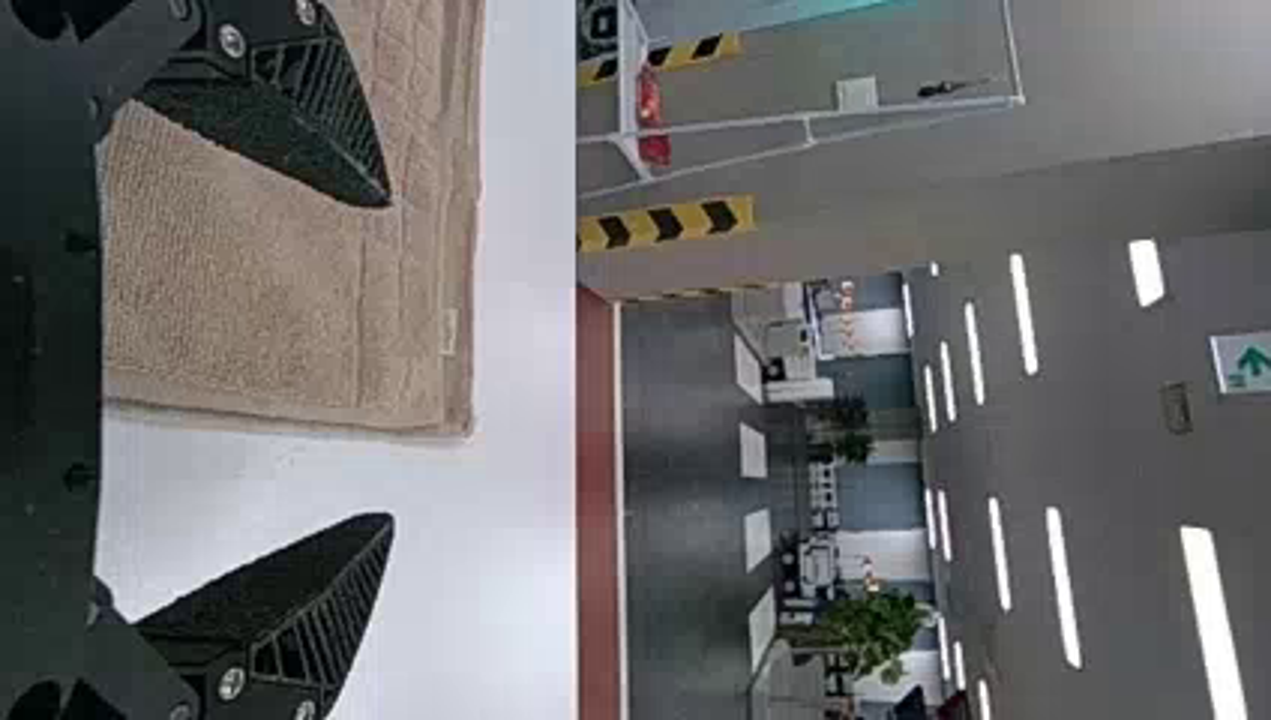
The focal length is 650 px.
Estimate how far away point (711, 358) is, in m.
5.570
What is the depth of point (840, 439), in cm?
1433.2
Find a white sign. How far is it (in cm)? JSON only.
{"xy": [1242, 352], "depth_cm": 243.6}
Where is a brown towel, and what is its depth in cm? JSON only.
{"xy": [289, 298], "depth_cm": 28.7}
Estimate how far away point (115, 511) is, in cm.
22.2
